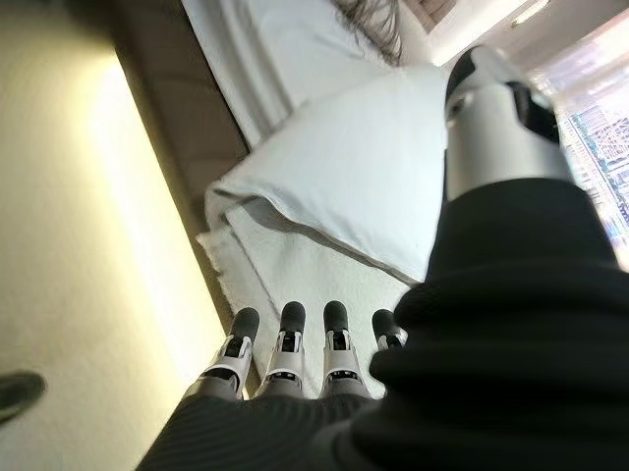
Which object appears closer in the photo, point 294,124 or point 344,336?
point 344,336

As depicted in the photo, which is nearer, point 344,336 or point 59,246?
point 344,336

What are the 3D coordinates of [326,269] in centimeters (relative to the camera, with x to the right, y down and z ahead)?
(2.4, 4.7, 51.1)

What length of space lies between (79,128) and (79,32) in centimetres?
27.6

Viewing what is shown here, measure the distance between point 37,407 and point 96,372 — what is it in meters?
0.085

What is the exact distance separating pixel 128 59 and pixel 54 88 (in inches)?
7.65

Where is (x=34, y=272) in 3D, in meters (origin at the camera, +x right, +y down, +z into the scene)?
(-0.476, 0.052, 0.519)

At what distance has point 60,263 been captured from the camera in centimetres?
54.8

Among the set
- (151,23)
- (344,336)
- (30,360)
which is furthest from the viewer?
(151,23)

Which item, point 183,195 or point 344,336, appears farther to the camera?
point 183,195

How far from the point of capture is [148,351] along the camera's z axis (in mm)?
582

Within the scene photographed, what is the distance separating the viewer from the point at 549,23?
1972 millimetres

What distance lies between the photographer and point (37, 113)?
61.6 centimetres

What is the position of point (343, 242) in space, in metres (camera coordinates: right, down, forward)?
(0.053, 0.002, 0.517)

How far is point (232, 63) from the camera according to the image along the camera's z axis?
0.674 meters

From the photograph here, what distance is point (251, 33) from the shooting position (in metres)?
0.648

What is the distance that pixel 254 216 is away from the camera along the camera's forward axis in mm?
516

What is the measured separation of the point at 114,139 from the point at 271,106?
377mm

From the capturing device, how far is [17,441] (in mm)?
424

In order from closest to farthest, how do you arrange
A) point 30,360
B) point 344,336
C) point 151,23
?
point 344,336 → point 30,360 → point 151,23

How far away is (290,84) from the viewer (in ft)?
2.097

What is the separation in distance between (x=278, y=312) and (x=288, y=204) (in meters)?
0.178

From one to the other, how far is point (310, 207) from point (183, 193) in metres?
0.254
